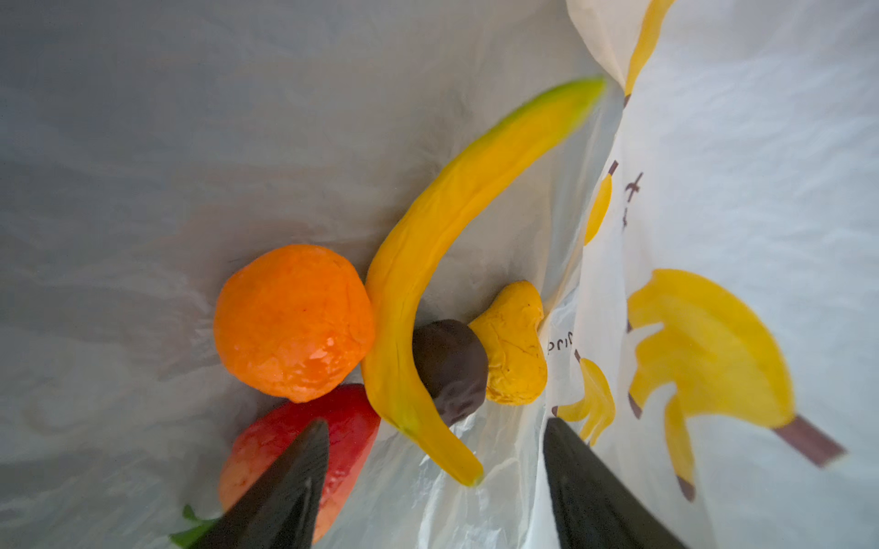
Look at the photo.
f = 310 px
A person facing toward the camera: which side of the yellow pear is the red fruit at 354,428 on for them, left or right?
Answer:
Right.
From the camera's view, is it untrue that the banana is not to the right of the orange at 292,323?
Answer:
Yes.
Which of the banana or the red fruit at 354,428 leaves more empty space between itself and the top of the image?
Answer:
The red fruit.
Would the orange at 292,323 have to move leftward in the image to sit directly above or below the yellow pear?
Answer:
No.
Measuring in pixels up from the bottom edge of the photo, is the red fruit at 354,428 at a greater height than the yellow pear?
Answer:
No.
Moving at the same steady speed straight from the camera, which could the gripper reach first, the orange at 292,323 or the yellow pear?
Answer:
The orange.
